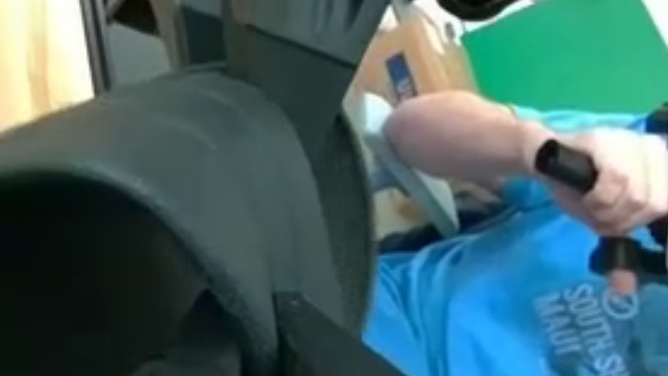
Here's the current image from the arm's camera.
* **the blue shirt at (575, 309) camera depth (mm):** 964
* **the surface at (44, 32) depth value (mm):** 446
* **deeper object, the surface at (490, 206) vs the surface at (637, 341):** surface at (490, 206)
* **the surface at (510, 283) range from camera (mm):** 994
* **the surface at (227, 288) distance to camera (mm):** 87
